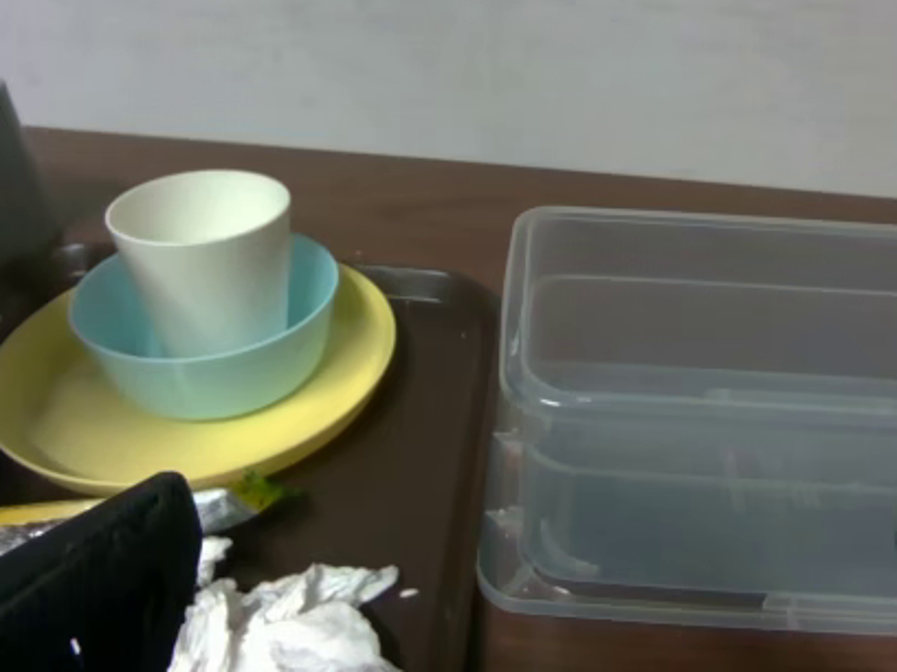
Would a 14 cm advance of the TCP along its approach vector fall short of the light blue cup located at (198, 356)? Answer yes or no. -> yes
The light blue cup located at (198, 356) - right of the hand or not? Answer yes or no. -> no
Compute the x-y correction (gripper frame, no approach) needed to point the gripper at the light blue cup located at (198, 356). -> 15.5 cm to the left, then 9.8 cm down
